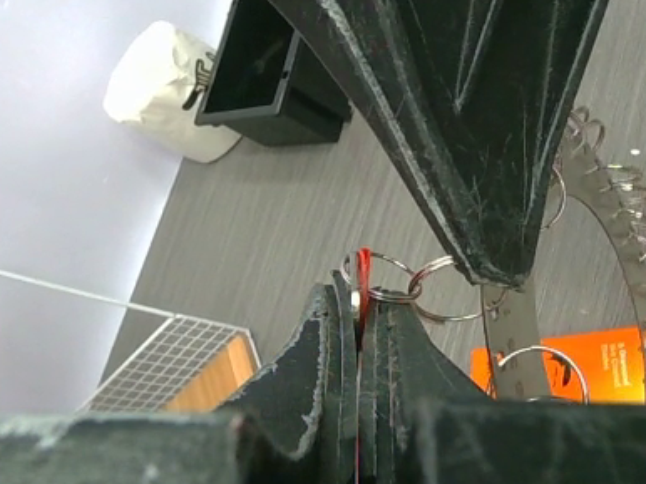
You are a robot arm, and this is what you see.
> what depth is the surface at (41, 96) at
The camera's distance to the surface at (41, 96) comes out to 66.2 cm.
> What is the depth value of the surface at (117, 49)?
The surface at (117, 49) appears at a camera distance of 70.3 cm.
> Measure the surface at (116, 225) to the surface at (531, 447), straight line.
The surface at (116, 225) and the surface at (531, 447) sit about 73.7 cm from each other.
